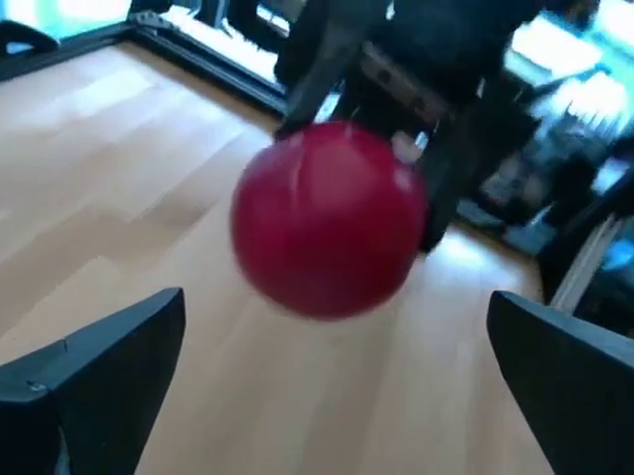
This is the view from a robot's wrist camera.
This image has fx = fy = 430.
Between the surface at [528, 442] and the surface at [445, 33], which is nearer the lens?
surface at [445, 33]
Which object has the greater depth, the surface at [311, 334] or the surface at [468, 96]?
surface at [311, 334]
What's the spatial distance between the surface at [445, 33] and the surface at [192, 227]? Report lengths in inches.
12.3
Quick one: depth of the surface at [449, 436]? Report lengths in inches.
14.9
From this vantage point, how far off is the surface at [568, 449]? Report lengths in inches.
3.2
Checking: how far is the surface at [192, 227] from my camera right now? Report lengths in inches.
16.9
